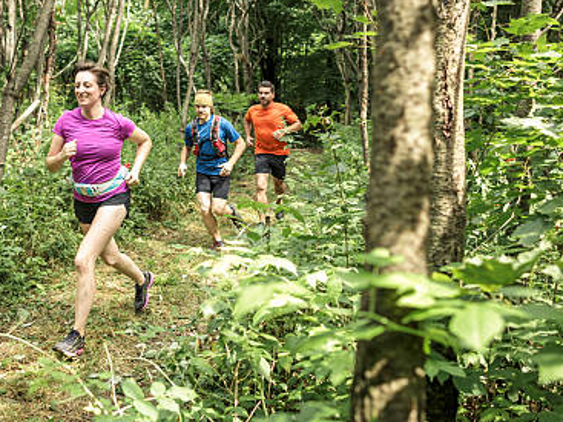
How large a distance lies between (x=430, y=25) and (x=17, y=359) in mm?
3787

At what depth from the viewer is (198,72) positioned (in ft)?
49.3

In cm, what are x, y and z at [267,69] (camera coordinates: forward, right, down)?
(1543, -46, -472)

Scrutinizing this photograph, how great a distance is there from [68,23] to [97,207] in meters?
11.2

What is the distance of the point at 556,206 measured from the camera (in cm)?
158

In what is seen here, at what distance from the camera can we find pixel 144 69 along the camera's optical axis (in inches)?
590

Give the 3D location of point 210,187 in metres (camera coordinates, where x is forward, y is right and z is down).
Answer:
(6.00, -0.90, -0.30)

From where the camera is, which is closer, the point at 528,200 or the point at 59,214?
the point at 528,200

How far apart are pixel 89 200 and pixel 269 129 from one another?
339cm

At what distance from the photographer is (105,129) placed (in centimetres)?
397

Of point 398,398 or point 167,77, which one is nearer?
point 398,398

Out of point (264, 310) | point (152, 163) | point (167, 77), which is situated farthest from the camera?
point (167, 77)

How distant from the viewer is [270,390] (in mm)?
2545

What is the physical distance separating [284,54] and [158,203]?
34.3 feet

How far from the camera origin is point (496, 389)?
229cm

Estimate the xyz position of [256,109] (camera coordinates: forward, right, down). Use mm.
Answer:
(7012, -371, -1534)

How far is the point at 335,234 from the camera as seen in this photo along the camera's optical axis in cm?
342

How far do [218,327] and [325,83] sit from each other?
14.8 m

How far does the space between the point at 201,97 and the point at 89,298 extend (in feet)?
10.2

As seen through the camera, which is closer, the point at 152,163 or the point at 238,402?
the point at 238,402

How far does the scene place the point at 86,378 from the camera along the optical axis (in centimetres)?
323

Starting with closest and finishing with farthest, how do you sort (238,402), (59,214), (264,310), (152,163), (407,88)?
(407,88) < (264,310) < (238,402) < (59,214) < (152,163)

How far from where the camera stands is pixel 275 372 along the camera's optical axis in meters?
2.64
